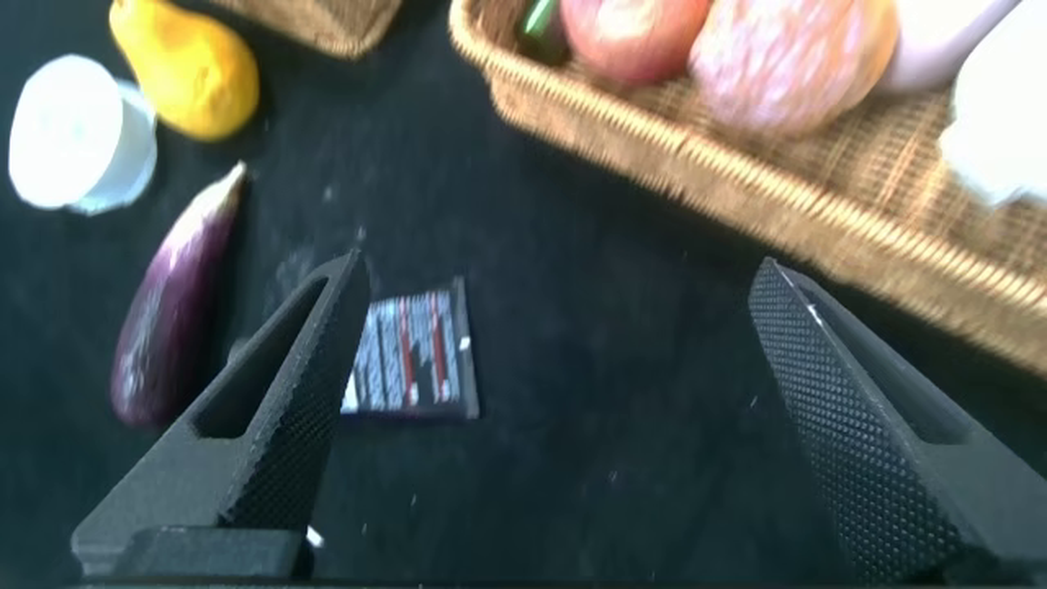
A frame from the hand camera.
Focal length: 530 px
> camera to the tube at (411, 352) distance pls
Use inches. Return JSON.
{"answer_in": 11.3}
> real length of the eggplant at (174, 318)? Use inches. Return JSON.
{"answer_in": 6.2}
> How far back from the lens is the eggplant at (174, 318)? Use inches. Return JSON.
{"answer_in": 12.5}
